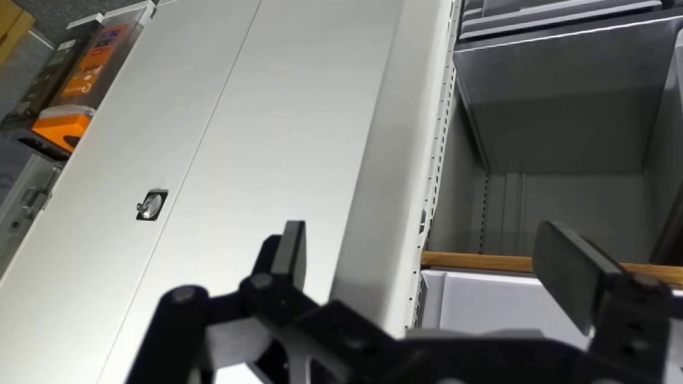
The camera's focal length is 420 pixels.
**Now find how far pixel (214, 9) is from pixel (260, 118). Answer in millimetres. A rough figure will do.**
705

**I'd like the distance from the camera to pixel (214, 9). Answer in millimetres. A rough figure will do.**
1580

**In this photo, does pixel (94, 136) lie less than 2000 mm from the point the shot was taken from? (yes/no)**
Yes.

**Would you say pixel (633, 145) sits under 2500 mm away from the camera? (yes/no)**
Yes.

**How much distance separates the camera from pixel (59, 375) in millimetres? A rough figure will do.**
1031

